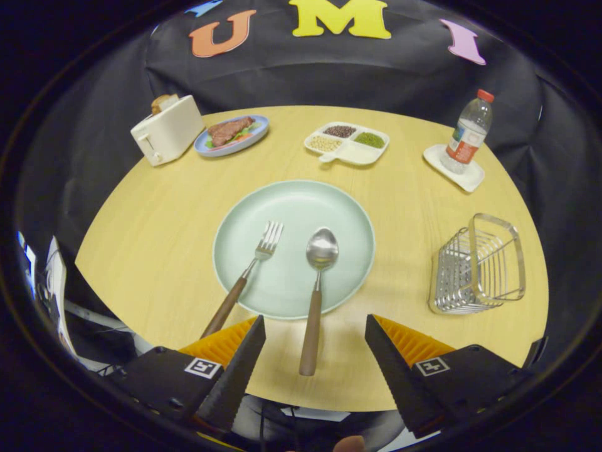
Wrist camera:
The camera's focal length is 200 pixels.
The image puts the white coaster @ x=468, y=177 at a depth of 30.4 cm.
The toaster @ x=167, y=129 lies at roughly 35.4 cm from the camera.
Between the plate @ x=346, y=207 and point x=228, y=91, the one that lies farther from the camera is point x=228, y=91.
